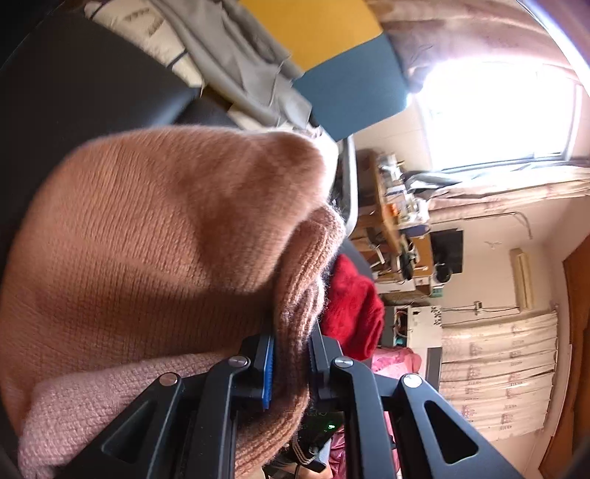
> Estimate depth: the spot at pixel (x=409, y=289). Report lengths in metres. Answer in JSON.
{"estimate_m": 2.27}
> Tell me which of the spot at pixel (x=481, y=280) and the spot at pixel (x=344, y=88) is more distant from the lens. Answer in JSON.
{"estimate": "spot at pixel (x=481, y=280)"}
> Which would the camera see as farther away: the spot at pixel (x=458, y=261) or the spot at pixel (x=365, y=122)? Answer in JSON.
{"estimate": "spot at pixel (x=458, y=261)"}
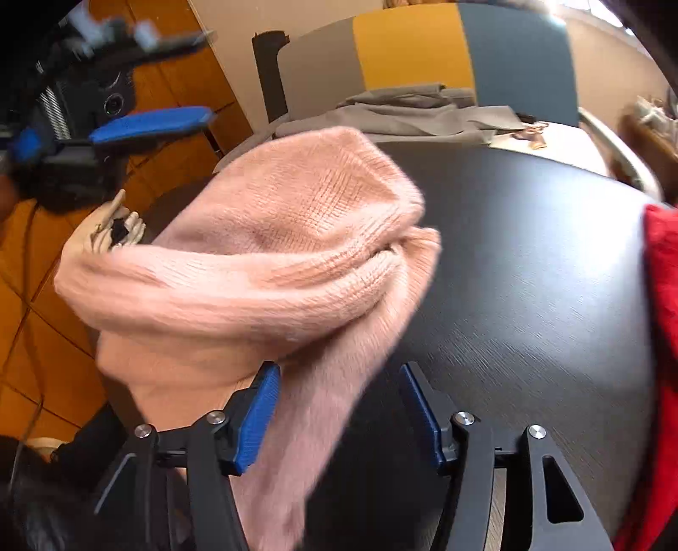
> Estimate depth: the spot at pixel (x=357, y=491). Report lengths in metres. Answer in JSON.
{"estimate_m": 0.15}
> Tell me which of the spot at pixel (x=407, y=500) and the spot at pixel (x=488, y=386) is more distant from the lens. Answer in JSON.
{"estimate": "spot at pixel (x=488, y=386)"}
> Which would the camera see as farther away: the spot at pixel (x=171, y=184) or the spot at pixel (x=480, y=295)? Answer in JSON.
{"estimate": "spot at pixel (x=171, y=184)"}
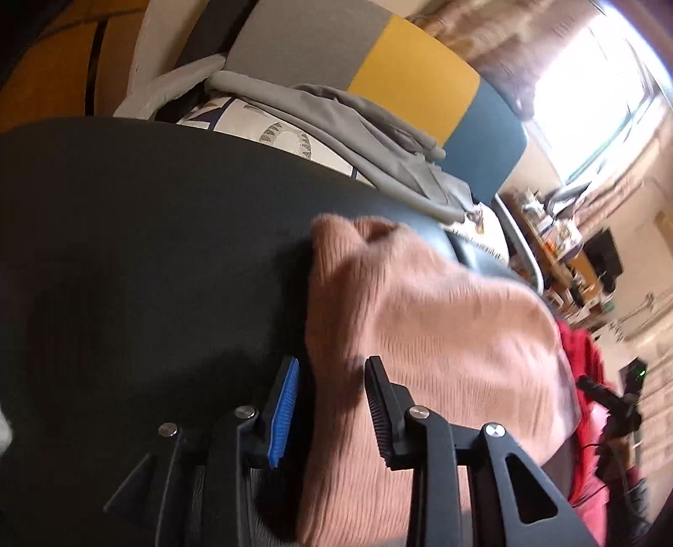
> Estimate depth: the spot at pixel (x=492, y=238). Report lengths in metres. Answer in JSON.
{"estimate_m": 0.77}
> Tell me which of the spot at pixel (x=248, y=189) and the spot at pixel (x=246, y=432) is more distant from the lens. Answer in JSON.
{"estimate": "spot at pixel (x=248, y=189)"}
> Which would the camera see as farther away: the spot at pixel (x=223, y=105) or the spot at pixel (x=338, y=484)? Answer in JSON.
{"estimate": "spot at pixel (x=223, y=105)"}
